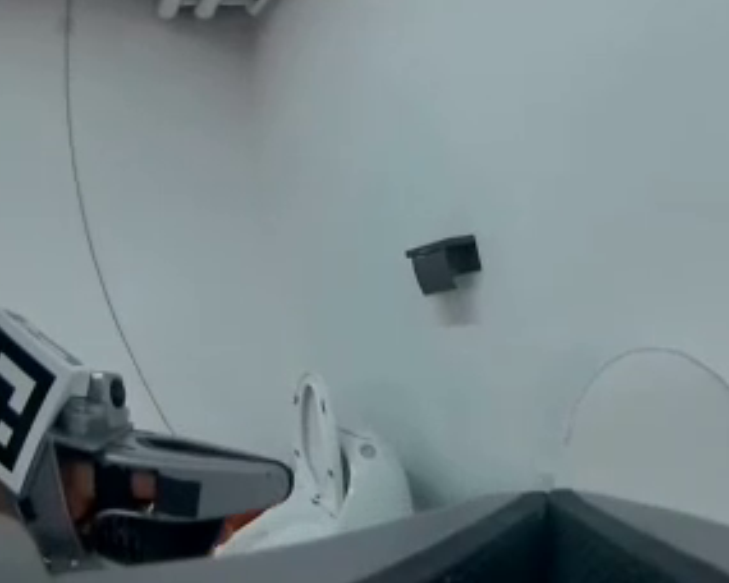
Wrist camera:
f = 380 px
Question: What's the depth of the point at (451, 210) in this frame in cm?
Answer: From where the picture was taken, the point at (451, 210) is about 108.5 cm away.

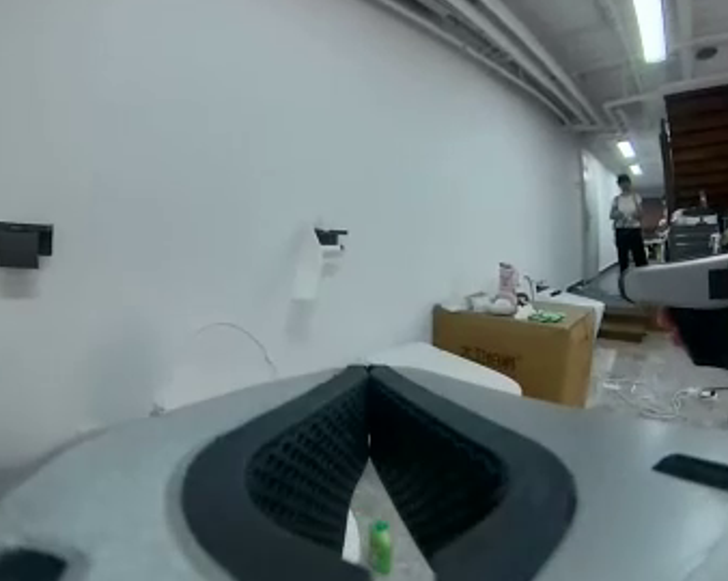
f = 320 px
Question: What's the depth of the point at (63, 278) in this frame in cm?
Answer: From where the picture was taken, the point at (63, 278) is about 86.3 cm away.

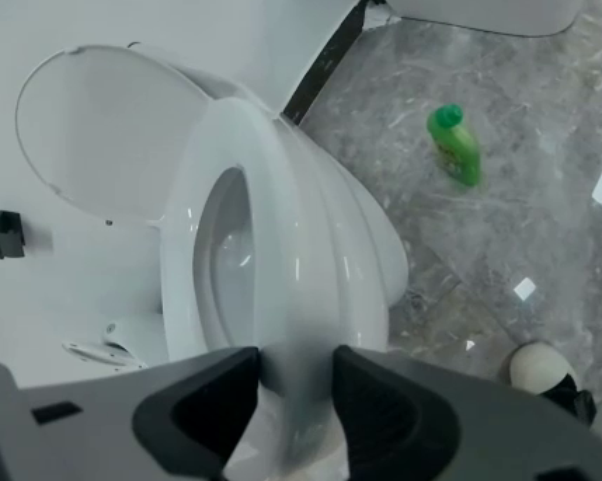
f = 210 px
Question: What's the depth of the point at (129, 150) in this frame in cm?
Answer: From where the picture was taken, the point at (129, 150) is about 32.9 cm away.

